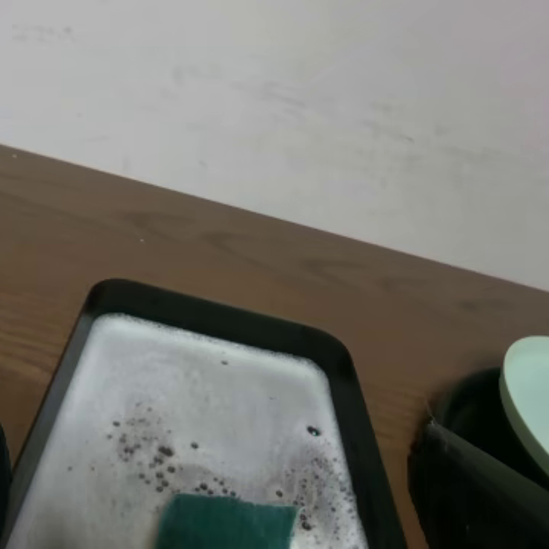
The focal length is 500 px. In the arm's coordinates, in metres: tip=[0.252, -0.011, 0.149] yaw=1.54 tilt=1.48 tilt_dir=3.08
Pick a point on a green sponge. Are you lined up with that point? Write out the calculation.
Green sponge: at (205, 523)
Where the gripper would land if it went straight down: below the picture
Offset right in the picture ≈ 0.037 m
Offset up in the picture ≈ 0.068 m
Picture right, in the arm's axes = (cos(yaw), sin(yaw)) = (cos(1.54), sin(1.54)) = (0.031, 1.000)
Picture up, in the arm's axes = (-sin(yaw), cos(yaw)) = (-1.000, 0.031)
Move = offset right · picture right + offset up · picture up = 0.037 · (0.031, 1.000) + 0.068 · (-1.000, 0.031) = (-0.067, 0.039) m
New position = tip + move = (0.252, -0.011) + (-0.067, 0.039) = (0.185, 0.028) m
Distance to move = √((-0.067)² + 0.039²) = 0.078 m
Lined up (within 0.02 m)? 0.078 ≥ 0.02, so no
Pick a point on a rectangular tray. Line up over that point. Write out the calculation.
Rectangular tray: at (212, 404)
Where the gripper would land if it went straight down: below the picture
Offset right in the picture ≈ 0.046 m
Offset up in the picture ≈ 0.158 m
Picture right, in the arm's axes = (cos(yaw), sin(yaw)) = (cos(1.54), sin(1.54)) = (0.031, 1.000)
Picture up, in the arm's axes = (-sin(yaw), cos(yaw)) = (-1.000, 0.031)
Move = offset right · picture right + offset up · picture up = 0.046 · (0.031, 1.000) + 0.158 · (-1.000, 0.031) = (-0.157, 0.051) m
New position = tip + move = (0.252, -0.011) + (-0.157, 0.051) = (0.095, 0.040) m
Distance to move = √((-0.157)² + 0.051²) = 0.165 m
Lined up before the move (within 0.02 m)? 0.165 ≥ 0.02, so no
